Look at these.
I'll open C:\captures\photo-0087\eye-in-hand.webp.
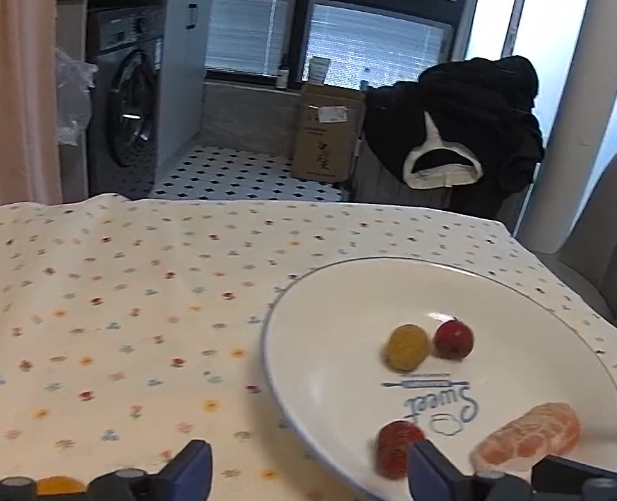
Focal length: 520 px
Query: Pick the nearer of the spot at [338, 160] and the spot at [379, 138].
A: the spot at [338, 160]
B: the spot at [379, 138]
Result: B: the spot at [379, 138]
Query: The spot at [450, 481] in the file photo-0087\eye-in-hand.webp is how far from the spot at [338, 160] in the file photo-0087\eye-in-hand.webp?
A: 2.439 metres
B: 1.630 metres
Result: A: 2.439 metres
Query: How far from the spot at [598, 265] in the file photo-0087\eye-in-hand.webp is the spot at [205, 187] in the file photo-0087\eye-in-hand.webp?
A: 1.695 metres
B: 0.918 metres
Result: A: 1.695 metres
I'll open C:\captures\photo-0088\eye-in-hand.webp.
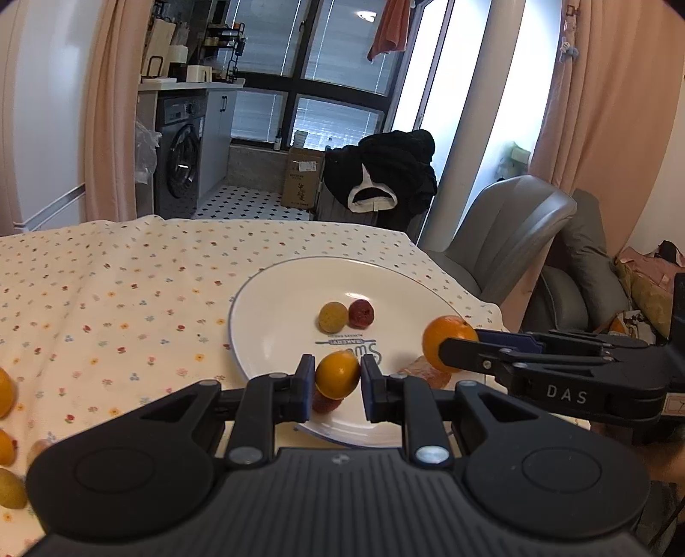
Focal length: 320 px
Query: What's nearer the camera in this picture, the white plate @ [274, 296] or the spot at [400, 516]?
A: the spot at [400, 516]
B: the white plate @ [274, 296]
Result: A: the spot at [400, 516]
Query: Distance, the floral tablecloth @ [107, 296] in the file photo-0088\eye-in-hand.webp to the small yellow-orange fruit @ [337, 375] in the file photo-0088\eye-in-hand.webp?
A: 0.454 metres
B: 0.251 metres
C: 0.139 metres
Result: B: 0.251 metres
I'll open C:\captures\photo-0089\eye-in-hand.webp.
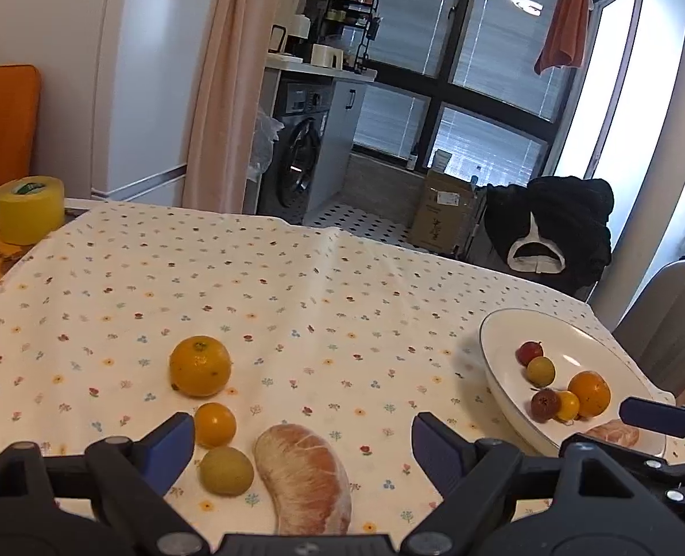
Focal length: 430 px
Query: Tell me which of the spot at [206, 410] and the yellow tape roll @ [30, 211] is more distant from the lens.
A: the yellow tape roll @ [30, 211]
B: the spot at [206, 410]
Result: A: the yellow tape roll @ [30, 211]
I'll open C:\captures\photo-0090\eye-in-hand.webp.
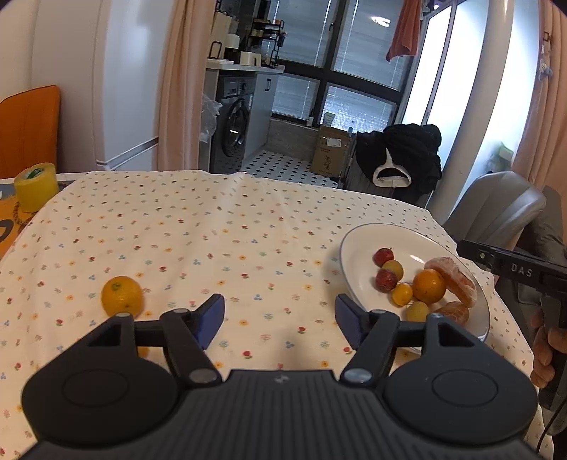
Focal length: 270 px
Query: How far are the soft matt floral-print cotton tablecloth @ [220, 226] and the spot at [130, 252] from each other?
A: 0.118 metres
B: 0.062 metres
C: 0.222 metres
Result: A: 0.118 metres
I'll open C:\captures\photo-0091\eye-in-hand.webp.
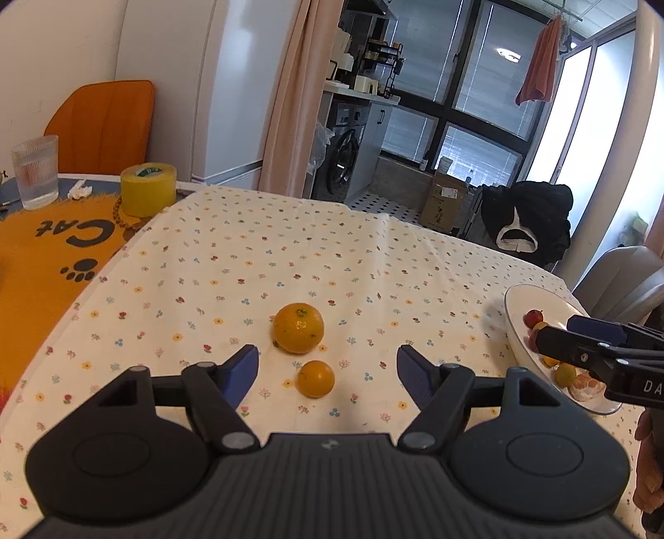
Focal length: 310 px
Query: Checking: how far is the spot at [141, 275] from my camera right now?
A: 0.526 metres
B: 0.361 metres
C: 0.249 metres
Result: C: 0.249 metres
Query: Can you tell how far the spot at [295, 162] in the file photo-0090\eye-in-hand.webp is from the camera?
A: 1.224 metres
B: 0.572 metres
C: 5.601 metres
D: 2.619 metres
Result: D: 2.619 metres
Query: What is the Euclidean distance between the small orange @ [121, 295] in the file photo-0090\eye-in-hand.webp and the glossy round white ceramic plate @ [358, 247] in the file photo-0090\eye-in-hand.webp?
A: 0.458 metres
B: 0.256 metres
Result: B: 0.256 metres
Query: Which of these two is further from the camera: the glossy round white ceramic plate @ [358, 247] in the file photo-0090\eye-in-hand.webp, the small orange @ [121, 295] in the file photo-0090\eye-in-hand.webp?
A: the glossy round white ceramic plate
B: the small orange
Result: A: the glossy round white ceramic plate
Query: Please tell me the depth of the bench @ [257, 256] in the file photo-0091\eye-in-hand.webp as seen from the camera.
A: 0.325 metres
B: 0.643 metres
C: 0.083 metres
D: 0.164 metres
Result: A: 0.325 metres
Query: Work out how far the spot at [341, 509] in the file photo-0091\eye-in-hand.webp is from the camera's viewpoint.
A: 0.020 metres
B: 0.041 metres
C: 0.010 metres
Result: B: 0.041 metres
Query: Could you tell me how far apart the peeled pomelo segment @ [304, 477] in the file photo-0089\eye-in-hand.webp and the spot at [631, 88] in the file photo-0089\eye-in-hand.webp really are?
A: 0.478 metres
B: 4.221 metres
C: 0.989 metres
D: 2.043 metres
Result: D: 2.043 metres
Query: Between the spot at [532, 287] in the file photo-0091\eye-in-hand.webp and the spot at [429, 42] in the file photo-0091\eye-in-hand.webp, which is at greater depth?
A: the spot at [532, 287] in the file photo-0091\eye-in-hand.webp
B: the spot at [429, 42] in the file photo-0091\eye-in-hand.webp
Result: B: the spot at [429, 42] in the file photo-0091\eye-in-hand.webp
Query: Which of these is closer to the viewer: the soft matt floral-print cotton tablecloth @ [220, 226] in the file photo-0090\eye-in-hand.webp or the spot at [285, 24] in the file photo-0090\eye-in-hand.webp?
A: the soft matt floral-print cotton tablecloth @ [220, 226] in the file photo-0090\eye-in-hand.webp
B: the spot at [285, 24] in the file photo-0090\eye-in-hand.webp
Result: A: the soft matt floral-print cotton tablecloth @ [220, 226] in the file photo-0090\eye-in-hand.webp
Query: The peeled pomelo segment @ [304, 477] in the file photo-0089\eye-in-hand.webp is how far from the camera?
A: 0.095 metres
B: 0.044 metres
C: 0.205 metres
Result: C: 0.205 metres
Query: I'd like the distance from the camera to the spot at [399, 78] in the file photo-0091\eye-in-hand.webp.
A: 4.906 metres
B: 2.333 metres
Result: B: 2.333 metres
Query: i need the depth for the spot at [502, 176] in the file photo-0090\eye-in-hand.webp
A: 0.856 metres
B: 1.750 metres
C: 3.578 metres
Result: A: 0.856 metres
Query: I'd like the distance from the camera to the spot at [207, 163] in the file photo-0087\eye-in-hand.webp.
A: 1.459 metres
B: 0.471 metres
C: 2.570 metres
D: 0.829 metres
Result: C: 2.570 metres
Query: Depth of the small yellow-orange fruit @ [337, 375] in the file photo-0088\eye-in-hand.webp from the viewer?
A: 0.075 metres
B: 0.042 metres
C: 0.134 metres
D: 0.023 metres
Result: C: 0.134 metres
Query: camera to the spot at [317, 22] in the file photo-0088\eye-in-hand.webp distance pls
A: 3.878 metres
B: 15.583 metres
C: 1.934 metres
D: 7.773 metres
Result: C: 1.934 metres
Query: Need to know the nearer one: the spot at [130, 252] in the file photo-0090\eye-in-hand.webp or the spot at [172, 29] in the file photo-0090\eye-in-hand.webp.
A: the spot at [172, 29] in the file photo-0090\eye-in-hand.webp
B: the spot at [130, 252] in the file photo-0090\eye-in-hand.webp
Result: B: the spot at [130, 252] in the file photo-0090\eye-in-hand.webp
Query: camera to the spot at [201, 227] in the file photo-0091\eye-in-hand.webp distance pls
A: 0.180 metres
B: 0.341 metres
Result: B: 0.341 metres
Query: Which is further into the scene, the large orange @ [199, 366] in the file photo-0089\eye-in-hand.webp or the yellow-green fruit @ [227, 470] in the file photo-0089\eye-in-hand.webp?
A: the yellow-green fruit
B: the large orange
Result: B: the large orange
